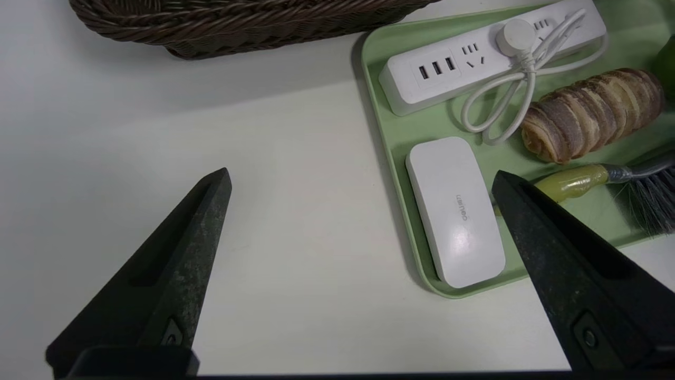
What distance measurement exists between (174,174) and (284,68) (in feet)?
0.465

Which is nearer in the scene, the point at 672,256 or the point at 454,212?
the point at 454,212

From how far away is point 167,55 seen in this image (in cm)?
31.6

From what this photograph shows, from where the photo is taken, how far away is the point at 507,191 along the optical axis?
4.55 inches

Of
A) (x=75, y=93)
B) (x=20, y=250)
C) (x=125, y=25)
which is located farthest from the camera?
(x=75, y=93)

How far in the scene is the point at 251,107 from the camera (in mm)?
317

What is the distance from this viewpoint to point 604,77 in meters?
0.328

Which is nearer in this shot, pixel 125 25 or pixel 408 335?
pixel 125 25

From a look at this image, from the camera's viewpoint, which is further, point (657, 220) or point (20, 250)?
point (657, 220)

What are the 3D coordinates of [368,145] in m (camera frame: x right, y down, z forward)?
(0.030, -0.045, 0.325)

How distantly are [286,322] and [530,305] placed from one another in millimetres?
229

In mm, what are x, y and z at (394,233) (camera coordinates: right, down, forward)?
(53, 38, 315)

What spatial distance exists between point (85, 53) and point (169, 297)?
33.8cm

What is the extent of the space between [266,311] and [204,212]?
21.8cm

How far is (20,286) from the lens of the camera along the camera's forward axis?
0.891ft

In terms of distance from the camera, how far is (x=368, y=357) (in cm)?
29.5

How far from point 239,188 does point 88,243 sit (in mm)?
132

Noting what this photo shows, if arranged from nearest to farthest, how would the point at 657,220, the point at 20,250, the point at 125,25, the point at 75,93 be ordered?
the point at 125,25 → the point at 20,250 → the point at 75,93 → the point at 657,220

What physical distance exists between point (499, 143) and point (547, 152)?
0.152ft

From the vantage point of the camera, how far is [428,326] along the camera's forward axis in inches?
12.04

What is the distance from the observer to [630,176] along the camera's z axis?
320 millimetres

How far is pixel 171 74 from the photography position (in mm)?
313

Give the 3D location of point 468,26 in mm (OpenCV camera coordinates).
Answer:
(139, -175, 356)
